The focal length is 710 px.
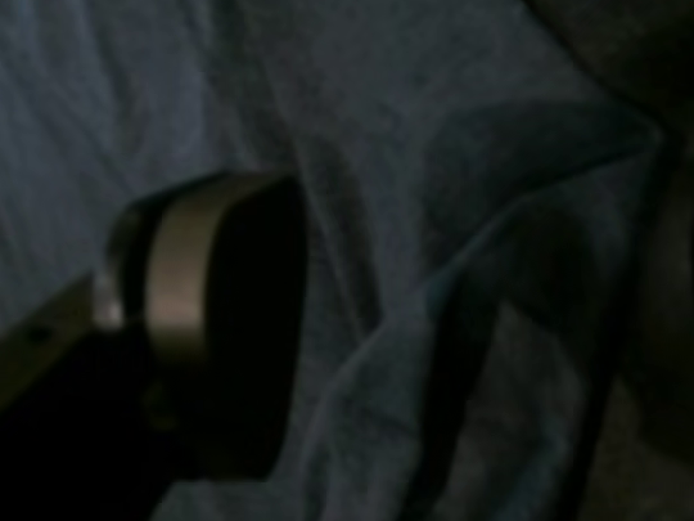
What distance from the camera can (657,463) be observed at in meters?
0.10

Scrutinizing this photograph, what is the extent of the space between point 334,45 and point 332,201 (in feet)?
0.09

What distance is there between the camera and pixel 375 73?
0.389 ft

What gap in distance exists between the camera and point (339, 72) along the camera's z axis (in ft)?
0.41

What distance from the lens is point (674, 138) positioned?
0.285 feet

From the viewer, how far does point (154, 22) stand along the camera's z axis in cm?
15.6

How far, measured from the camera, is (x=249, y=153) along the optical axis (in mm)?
147

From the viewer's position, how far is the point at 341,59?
0.404 ft

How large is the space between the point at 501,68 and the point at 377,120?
0.03 metres

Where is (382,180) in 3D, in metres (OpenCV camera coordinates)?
(0.007, -0.014, 0.122)

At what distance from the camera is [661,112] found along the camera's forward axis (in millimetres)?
88

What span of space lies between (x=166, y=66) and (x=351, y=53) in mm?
52

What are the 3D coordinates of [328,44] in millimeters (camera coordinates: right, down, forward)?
(-2, -37, 124)

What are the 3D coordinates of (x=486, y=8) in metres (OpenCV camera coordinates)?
(0.020, -0.036, 0.101)

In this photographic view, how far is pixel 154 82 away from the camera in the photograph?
16.2cm

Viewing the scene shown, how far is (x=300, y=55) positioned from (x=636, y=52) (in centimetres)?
5.9

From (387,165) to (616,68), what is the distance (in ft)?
0.14
